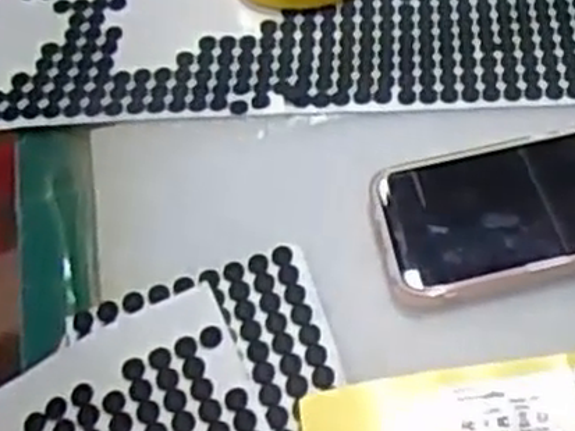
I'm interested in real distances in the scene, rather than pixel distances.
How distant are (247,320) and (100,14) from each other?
0.741 ft

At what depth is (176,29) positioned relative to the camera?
567 mm

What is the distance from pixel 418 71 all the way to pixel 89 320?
20.9 cm

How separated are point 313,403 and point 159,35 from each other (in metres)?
0.251

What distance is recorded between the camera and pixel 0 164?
131.1 cm

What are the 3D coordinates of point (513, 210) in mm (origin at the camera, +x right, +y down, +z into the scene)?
(103, -2, 456)

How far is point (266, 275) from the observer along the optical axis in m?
0.464

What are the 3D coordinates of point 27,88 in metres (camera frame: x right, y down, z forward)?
(-0.136, -0.068, 0.558)

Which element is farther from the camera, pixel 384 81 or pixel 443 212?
pixel 384 81

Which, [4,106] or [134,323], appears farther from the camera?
[4,106]

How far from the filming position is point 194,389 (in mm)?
435

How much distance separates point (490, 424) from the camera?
0.393 metres

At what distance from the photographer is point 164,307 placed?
462 mm

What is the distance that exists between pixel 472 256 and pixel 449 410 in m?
0.078

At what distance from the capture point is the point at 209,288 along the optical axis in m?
0.464

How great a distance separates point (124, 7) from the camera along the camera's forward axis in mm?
587

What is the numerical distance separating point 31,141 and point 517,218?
25.8 centimetres

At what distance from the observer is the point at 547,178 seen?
1.523 ft

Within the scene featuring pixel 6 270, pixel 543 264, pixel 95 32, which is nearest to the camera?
pixel 543 264

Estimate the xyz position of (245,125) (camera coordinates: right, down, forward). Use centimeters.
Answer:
(-2.1, -4.6, 52.1)

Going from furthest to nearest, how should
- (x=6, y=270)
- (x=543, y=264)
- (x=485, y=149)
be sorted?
(x=6, y=270), (x=485, y=149), (x=543, y=264)

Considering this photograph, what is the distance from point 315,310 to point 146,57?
0.189m

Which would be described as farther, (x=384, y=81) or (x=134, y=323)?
(x=384, y=81)
